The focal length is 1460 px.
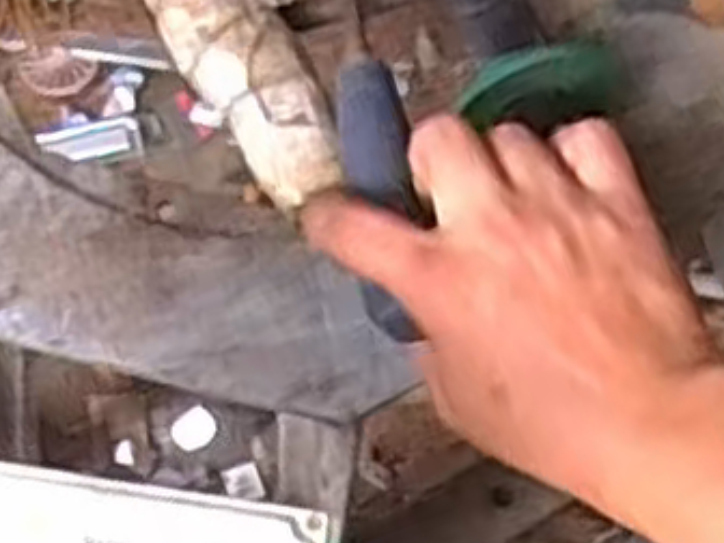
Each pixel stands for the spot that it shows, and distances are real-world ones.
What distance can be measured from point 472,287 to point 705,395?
73mm

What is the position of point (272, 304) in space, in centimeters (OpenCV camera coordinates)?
(-3.2, 1.2, 52.4)

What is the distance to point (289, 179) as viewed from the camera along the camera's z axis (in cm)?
52.4

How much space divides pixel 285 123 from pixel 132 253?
72mm

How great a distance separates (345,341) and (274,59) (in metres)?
0.108

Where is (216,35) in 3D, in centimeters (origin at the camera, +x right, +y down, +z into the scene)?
(-5.4, -8.7, 54.3)

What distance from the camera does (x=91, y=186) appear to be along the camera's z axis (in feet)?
1.753

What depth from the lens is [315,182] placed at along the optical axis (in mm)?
524

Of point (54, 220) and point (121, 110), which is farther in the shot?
point (121, 110)

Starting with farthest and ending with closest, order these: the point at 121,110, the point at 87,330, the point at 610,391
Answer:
the point at 121,110 → the point at 87,330 → the point at 610,391

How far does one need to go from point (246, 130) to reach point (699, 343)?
18.6cm

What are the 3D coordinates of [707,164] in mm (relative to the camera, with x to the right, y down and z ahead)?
(130, -40, 561)

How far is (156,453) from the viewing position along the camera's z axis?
0.863m

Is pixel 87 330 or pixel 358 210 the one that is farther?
pixel 87 330

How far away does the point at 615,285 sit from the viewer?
1.430ft

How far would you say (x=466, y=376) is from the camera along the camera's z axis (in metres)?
0.442

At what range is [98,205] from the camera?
0.534m

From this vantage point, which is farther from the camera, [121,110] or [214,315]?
[121,110]

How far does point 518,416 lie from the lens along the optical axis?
0.434 meters

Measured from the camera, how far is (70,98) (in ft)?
3.003

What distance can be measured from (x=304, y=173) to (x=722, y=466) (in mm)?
194

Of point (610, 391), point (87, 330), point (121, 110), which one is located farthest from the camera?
point (121, 110)

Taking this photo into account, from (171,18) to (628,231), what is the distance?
0.207 meters
